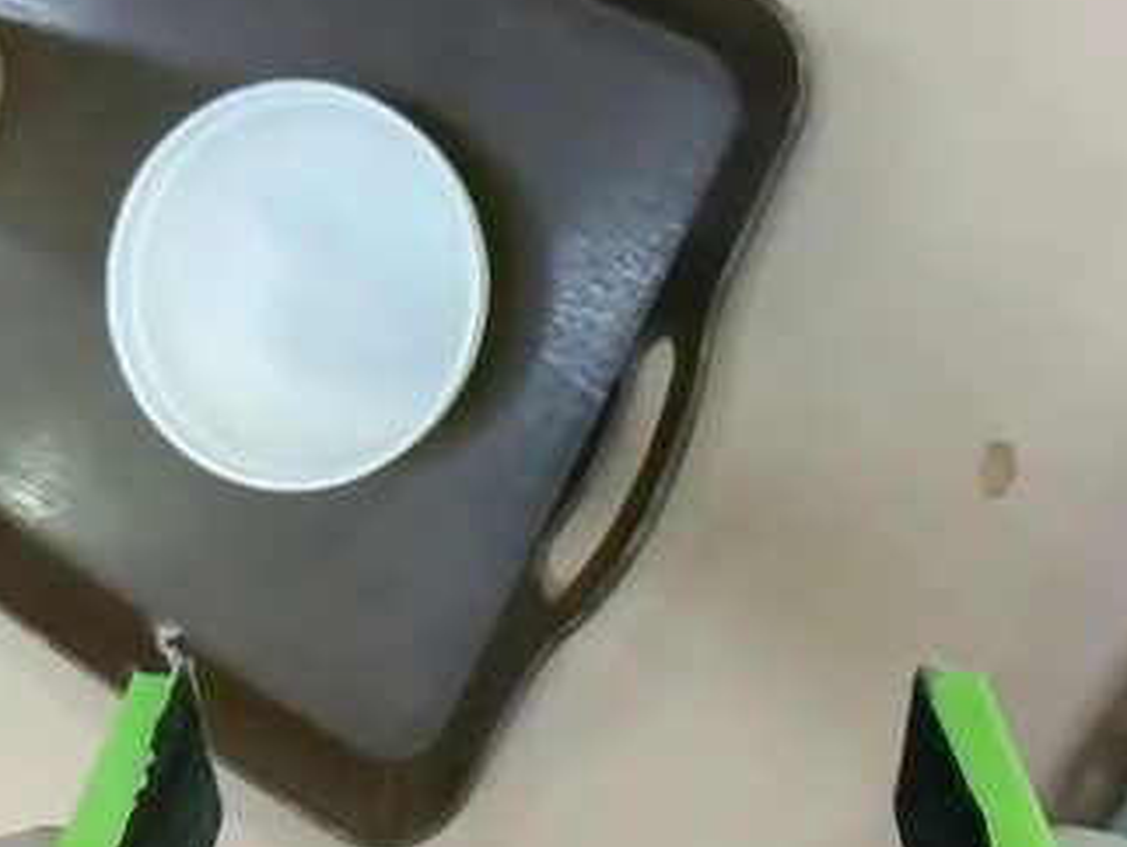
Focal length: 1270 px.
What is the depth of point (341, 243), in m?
0.380
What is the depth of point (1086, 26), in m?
0.341
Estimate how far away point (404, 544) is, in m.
0.398
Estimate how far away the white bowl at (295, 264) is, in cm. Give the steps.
True span: about 11.3 cm
Edges: (155, 425), (432, 148)
Apparent span = sqrt((432 - 155)^2 + (425 - 148)^2) = 392 px
Distance = focal length * true span / apparent span = 1270 * 11.3 / 392 = 36.6 cm
